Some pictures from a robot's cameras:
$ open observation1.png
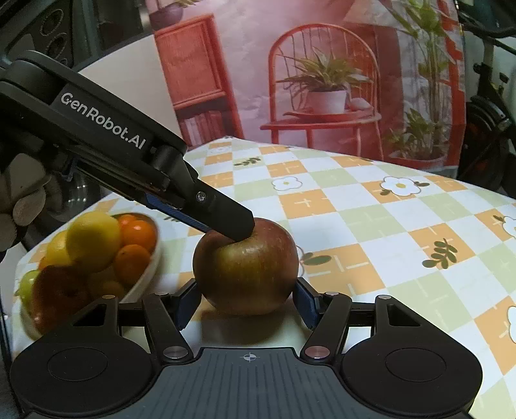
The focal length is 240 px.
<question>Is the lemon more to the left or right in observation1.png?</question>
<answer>Left</answer>
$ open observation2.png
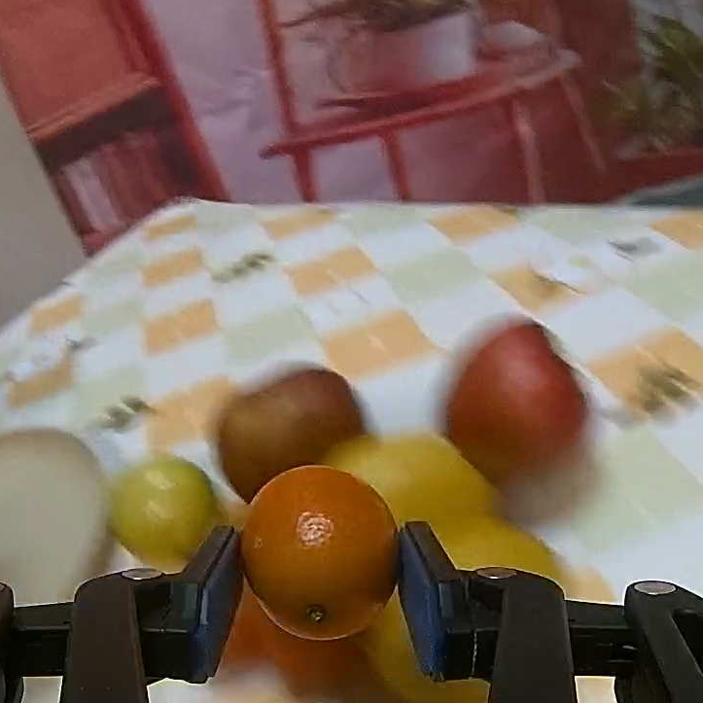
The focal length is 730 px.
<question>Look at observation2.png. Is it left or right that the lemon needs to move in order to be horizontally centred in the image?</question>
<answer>Right</answer>
